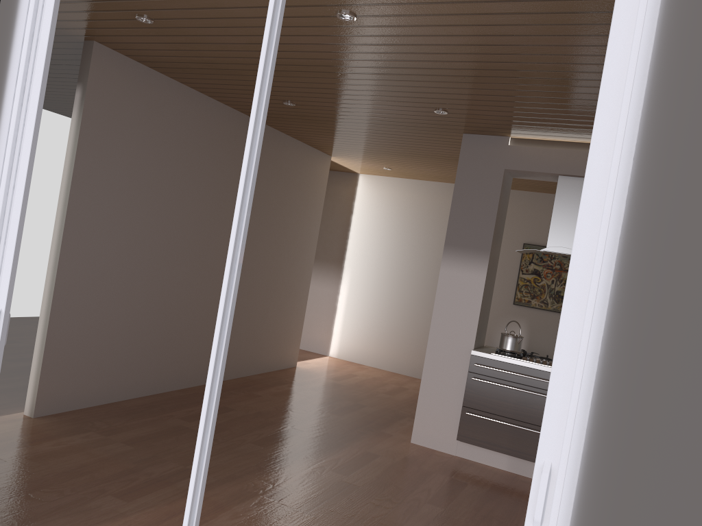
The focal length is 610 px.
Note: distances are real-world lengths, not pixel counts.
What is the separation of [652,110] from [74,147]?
3.91 metres

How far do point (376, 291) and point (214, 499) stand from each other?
17.6 feet

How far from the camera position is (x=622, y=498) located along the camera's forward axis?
1452 mm

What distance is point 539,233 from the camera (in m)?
7.74

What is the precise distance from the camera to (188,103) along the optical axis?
5219 mm

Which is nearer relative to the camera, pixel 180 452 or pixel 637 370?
pixel 637 370

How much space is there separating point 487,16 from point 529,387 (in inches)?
118

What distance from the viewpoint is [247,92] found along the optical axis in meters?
5.05

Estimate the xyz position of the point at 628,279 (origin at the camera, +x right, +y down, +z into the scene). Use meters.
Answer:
(0.67, 0.04, 1.47)

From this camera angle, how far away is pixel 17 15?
2.46m

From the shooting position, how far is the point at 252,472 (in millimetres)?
3987

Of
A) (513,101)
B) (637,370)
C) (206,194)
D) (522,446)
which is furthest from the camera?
(206,194)

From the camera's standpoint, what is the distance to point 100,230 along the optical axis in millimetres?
4581

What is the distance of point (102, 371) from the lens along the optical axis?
482 centimetres

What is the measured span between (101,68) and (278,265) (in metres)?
3.11

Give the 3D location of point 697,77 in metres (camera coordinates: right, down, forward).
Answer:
(0.82, -0.44, 1.44)

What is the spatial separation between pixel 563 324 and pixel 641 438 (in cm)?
32

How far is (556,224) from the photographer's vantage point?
194 inches

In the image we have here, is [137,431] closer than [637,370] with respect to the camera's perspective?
No

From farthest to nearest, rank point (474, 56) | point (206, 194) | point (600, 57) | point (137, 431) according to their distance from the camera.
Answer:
1. point (206, 194)
2. point (137, 431)
3. point (474, 56)
4. point (600, 57)

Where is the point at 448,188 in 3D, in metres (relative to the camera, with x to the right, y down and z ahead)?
(1.33, -1.01, 8.28)

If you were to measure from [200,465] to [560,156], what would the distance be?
12.8 feet

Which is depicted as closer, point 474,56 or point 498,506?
point 474,56
